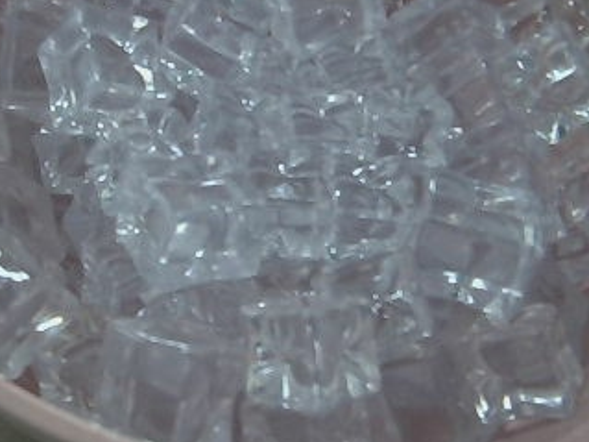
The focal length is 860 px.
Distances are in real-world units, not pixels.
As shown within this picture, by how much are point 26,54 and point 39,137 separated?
0.072 ft

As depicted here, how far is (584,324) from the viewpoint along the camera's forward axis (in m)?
0.192

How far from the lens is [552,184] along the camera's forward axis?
0.651 ft

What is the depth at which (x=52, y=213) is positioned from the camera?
0.601 ft

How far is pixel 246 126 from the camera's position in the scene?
196mm

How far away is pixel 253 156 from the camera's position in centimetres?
19.2

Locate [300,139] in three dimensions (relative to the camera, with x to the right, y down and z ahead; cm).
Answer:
(0.1, -1.9, 19.7)

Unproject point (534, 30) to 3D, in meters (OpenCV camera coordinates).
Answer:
(0.059, -0.047, 0.218)

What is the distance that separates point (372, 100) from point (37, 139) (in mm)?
79

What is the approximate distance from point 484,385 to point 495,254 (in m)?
0.028

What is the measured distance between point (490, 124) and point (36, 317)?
11.4 centimetres

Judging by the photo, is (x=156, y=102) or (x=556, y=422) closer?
(x=556, y=422)

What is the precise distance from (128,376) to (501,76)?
11.7 centimetres

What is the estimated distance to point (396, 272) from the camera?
0.181 meters

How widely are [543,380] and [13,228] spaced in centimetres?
11.1

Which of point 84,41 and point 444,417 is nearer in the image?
point 444,417

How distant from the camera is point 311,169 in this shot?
0.194 metres

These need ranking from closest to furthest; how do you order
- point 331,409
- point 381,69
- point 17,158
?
1. point 331,409
2. point 17,158
3. point 381,69

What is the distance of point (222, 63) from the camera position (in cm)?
20.5

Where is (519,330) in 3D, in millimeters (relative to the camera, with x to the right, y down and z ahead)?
(45, 22, 181)

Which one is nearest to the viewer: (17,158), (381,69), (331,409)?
(331,409)

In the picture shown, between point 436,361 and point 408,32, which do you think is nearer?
point 436,361

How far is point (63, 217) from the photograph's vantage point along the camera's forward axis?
18.3 cm
